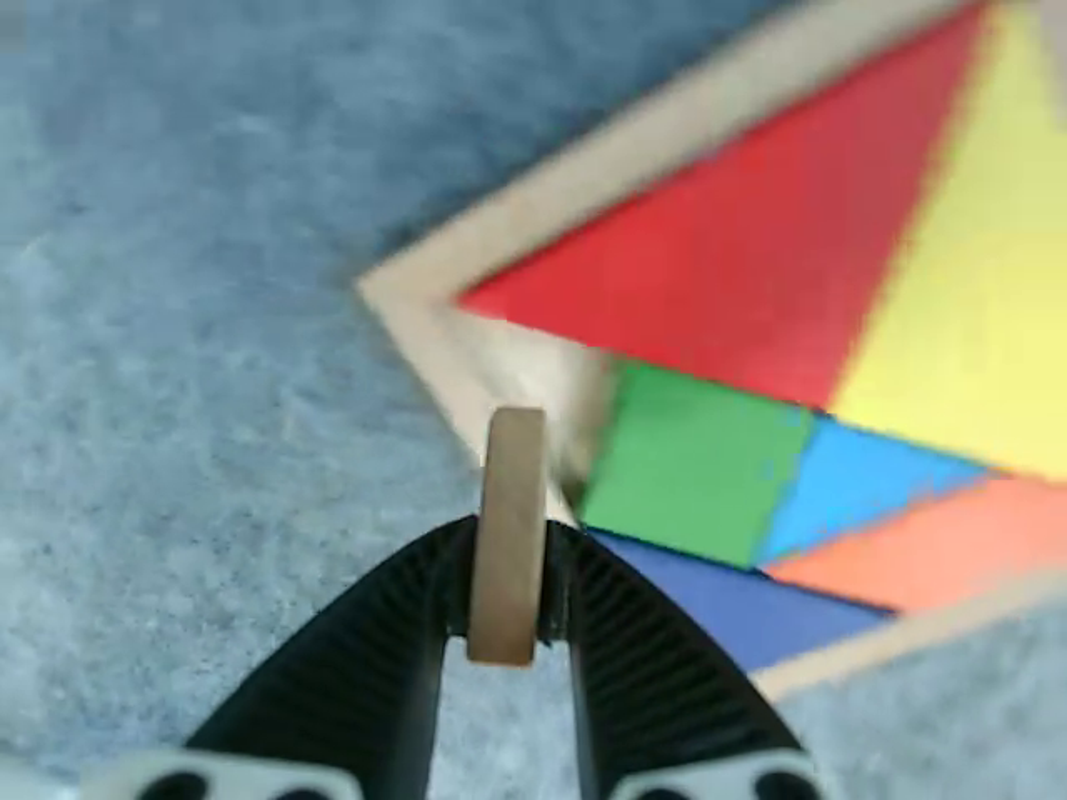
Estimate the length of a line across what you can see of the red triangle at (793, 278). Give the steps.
Real span ≈ 4.2 cm
Opposite edges: (722, 152), (841, 362)
Apparent span = sqrt((841 - 722)^2 + (362 - 152)^2) = 241 px
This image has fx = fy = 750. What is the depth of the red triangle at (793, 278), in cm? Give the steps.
Distance = focal length * real span / apparent span = 750 * 4.2 / 241 = 13.1 cm
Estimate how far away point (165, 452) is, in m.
0.153
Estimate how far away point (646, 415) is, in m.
0.137
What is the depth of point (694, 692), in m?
0.088
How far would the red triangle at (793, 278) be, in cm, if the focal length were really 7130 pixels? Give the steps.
Distance = focal length * real span / apparent span = 7130 * 4.2 / 241 = 124.3 cm
